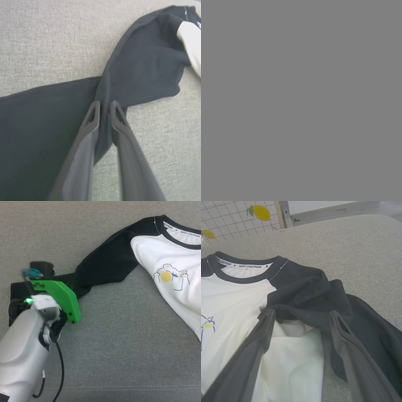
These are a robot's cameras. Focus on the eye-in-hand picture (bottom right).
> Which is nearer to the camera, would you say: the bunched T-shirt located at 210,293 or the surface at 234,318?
surface at 234,318
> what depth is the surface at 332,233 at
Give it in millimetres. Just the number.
311
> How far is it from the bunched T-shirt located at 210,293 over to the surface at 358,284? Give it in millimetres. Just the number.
242
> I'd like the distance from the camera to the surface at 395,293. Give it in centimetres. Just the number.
21.9
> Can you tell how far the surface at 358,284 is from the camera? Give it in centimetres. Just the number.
23.0
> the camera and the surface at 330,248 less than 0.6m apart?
Yes.
